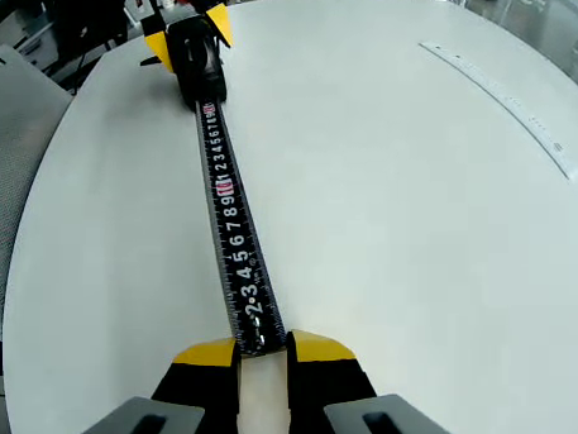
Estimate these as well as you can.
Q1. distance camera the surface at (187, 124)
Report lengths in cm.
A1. 23.0 centimetres

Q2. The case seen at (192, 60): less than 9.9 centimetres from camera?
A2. no

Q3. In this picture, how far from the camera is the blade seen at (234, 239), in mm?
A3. 145 millimetres

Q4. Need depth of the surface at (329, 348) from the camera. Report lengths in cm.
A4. 9.5 centimetres

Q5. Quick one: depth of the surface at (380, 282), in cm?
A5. 14.3 centimetres

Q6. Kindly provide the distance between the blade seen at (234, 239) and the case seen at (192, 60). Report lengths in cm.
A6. 16.9 centimetres

